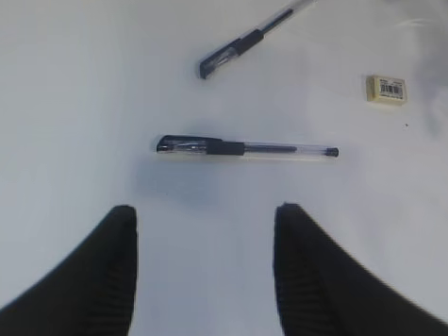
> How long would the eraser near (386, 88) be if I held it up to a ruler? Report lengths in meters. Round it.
0.04 m
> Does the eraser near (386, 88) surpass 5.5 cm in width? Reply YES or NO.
NO
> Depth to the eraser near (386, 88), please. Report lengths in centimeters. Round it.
41 cm
